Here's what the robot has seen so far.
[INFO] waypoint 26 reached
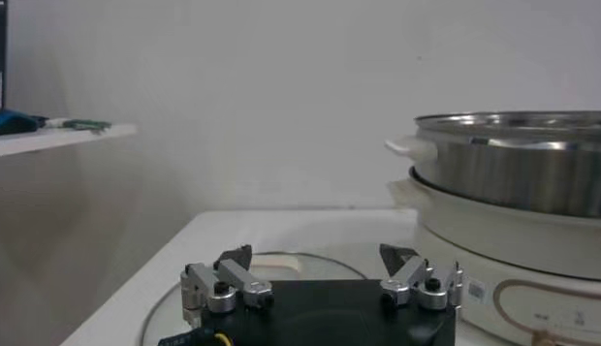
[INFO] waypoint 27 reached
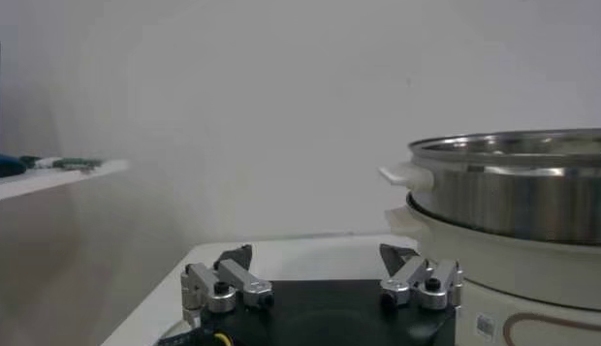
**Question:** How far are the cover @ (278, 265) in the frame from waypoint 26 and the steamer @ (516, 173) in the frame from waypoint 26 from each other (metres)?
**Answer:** Just about 0.246 m.

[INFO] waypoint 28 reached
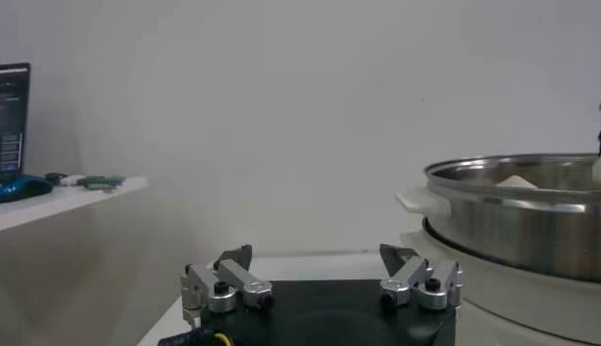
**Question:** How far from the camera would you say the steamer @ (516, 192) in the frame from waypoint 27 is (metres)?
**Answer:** The depth is 0.262 m.

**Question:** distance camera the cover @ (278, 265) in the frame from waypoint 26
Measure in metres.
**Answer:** Maybe 0.355 m.

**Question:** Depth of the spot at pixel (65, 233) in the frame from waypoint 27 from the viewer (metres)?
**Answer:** Its depth is about 0.757 m.

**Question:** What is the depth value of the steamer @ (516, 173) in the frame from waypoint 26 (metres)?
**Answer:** I'd estimate 0.273 m.

